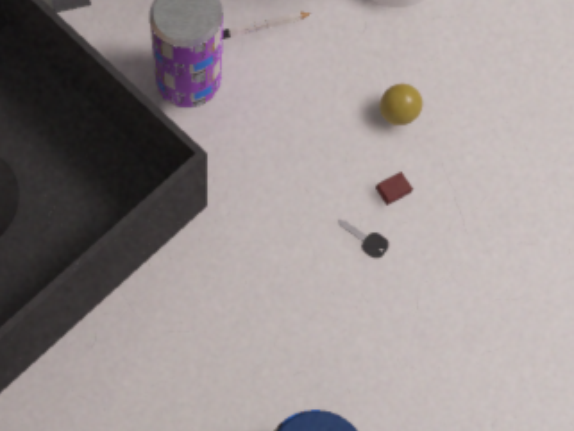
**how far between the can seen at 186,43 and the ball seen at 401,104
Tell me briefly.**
Estimated: 0.217m.

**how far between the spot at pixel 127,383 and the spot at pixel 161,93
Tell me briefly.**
Estimated: 0.293m.

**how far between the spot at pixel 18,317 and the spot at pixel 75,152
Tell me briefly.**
Estimated: 0.234m.

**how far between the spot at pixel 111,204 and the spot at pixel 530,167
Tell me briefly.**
Estimated: 0.399m.

